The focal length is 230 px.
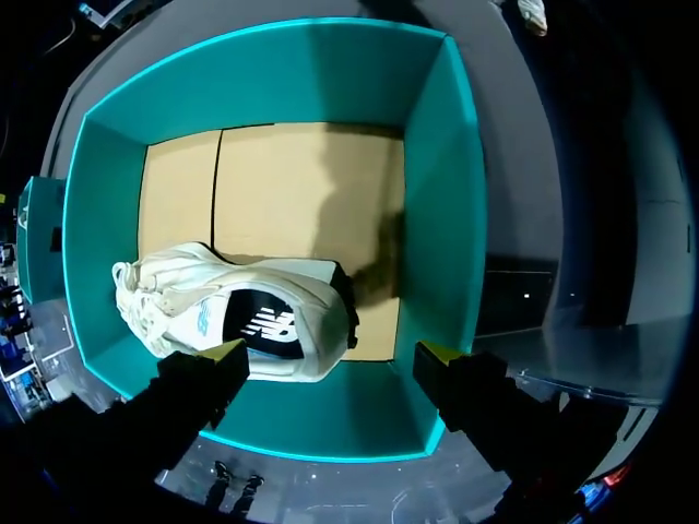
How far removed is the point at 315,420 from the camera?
0.503 ft

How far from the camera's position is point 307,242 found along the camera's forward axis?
238mm

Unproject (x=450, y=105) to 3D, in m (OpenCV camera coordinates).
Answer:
(0.068, -0.099, 0.110)

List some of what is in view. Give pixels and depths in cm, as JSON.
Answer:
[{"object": "shoe", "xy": [235, 317], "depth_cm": 19.0}]

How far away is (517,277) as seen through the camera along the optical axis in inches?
9.71

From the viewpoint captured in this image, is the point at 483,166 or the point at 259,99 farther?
the point at 259,99

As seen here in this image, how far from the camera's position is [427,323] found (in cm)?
16.0

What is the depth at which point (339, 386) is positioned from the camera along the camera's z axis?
0.667 feet

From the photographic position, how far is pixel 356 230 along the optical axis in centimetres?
23.7

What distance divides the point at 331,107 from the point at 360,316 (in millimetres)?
221

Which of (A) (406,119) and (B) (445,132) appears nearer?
(B) (445,132)

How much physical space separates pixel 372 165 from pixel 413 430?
0.828 feet

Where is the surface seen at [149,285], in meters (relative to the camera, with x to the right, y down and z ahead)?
(-0.186, 0.023, 0.164)

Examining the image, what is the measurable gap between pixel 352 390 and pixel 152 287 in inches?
8.48

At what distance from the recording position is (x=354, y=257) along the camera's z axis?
0.24 m

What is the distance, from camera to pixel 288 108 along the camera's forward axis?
0.638ft

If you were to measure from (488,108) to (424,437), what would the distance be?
0.39 metres

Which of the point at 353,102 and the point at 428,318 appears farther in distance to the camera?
the point at 353,102
